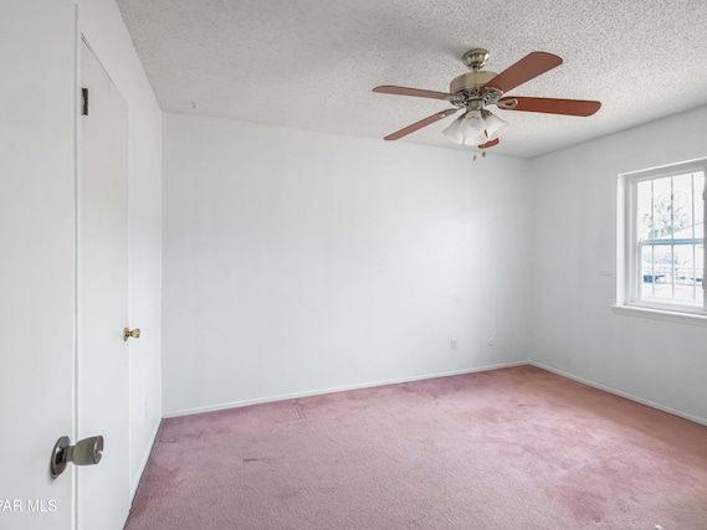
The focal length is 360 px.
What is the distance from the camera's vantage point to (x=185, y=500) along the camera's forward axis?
6.81 ft

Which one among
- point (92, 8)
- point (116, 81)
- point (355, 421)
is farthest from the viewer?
point (355, 421)

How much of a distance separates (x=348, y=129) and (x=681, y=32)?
2477 millimetres

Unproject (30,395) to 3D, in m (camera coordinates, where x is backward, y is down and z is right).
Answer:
(-0.72, 0.25, -0.62)

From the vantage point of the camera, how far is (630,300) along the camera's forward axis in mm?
3555

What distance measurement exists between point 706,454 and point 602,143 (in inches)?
114

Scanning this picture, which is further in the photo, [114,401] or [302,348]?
[302,348]

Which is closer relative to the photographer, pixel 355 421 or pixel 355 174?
pixel 355 421

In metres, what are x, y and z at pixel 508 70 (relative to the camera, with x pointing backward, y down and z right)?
(-1.60, -0.89, 0.71)

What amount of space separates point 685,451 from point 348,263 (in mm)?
3040

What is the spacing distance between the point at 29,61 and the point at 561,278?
4.66 metres

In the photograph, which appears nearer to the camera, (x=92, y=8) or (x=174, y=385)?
(x=92, y=8)

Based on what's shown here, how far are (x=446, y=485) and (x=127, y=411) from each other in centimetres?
183

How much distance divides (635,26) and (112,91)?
8.78 feet

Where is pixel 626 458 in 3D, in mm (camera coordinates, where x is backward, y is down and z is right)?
(-2376, 1331, 1880)

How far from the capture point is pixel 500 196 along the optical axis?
4.39m

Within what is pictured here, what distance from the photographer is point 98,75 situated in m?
1.48

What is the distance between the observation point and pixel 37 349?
2.47 ft

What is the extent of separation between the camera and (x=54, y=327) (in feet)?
2.69

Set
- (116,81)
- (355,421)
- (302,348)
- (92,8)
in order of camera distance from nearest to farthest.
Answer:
(92,8)
(116,81)
(355,421)
(302,348)

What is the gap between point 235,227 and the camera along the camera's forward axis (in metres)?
3.35

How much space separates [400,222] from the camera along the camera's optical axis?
3.94 m

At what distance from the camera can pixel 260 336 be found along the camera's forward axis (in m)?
3.43
